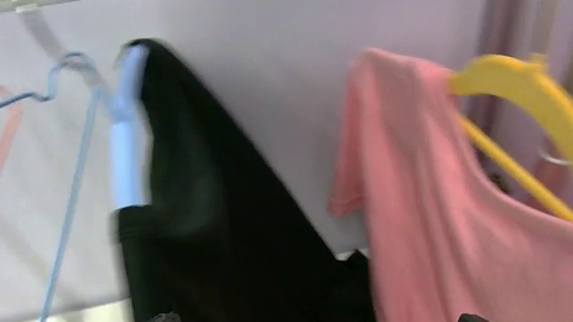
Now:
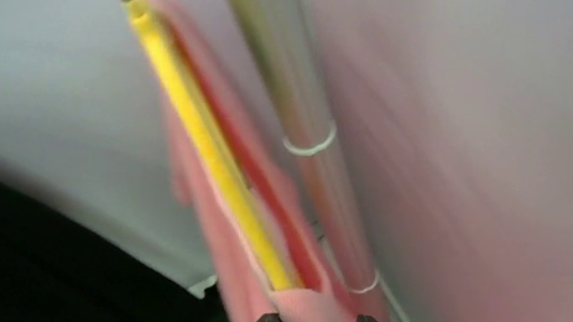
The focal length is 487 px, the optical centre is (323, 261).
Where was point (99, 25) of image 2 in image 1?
[366, 37]
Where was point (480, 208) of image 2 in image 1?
out of view
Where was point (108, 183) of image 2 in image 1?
[309, 154]
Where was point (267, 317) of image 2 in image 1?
on the gripper
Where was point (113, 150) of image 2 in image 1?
[326, 130]
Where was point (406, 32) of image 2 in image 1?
out of view
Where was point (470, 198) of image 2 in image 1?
out of view
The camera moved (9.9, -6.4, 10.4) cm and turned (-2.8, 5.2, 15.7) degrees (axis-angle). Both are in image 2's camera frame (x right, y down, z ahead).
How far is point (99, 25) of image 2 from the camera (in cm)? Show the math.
In image 1: (366, 37)
Lens distortion: small
With the camera's turn undone = (366, 37) rotated by (2.8, -5.2, -15.7) degrees = (256, 10)
Disparity in x = 256 − 99 = 157 px
Pixels from centre = 256 − 323 = -67 px
Depth = (focal length × move right − pixels from centre × move ahead) / disparity = (487 × 9.9 − (-67) × 10.4) / 157 = (4821.3 − (-696.8)) / 157 = 5518.1 / 157 = 35.1 cm
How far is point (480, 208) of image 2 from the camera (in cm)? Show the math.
In image 1: out of view, so can't triangulate
Depth ≈ 26.6 cm
